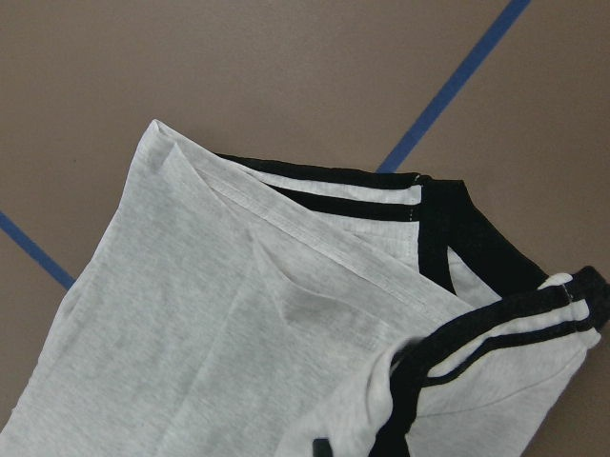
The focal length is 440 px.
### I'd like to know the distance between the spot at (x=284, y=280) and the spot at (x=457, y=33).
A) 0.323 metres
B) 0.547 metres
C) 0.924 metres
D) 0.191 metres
D

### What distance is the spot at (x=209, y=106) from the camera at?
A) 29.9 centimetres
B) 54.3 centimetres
A

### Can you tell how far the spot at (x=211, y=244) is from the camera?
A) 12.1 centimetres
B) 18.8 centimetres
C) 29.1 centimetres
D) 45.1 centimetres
C

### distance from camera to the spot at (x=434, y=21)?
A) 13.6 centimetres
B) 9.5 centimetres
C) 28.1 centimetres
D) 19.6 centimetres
C

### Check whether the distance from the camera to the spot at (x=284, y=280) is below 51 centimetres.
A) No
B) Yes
B

